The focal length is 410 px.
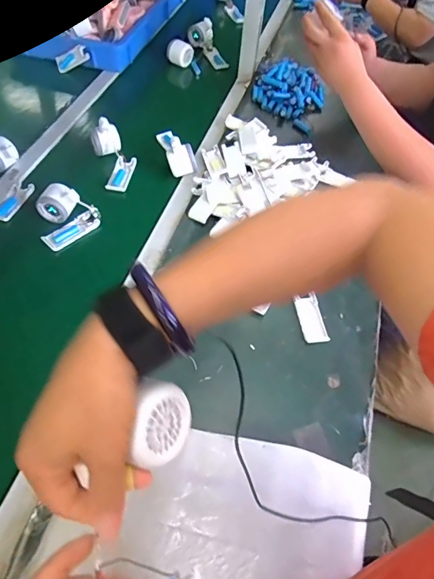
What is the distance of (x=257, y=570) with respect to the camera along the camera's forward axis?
49.2 centimetres

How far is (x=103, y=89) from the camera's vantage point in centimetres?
104.9

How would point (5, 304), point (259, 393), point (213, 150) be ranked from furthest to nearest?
point (213, 150), point (5, 304), point (259, 393)

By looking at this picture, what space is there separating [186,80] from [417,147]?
666mm

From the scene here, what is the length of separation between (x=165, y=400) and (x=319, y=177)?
73.3cm

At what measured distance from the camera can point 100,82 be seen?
1.054 m

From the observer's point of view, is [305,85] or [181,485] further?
[305,85]

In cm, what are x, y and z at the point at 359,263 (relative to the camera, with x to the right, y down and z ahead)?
(9.5, -1.7, 27.0)

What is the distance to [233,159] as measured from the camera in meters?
0.875

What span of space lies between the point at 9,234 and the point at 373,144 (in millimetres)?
788

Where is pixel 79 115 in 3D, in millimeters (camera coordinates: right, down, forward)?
(-341, -433, 1009)

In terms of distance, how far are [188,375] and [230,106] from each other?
2.409 ft

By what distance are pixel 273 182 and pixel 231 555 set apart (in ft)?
2.117

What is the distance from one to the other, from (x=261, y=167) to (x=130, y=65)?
52.3 cm

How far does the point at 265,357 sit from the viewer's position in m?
0.655

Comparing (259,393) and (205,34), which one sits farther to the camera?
(205,34)

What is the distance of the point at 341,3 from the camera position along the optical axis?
4.404 feet

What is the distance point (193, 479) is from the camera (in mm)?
527

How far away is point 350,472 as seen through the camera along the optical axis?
1.824 feet

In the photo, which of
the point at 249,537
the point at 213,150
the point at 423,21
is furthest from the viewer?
the point at 423,21

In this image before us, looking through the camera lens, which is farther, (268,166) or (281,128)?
(281,128)

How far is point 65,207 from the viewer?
758 millimetres

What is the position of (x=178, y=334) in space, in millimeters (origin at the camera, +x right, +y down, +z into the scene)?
(-23, 27, 240)
